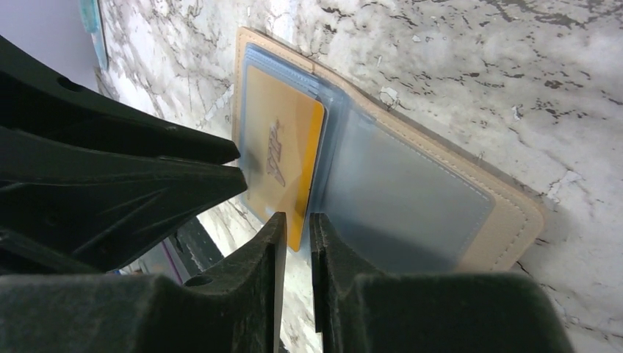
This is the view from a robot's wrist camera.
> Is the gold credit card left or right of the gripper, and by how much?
From here, 0.3 inches to the left.
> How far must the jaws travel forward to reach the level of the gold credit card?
1.7 inches forward.
